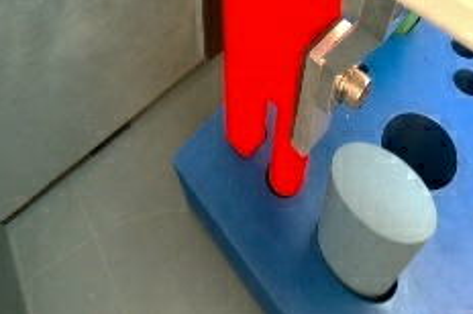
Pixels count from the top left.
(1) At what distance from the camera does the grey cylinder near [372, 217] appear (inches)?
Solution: 4.8
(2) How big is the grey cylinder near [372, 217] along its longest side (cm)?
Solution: 5.4
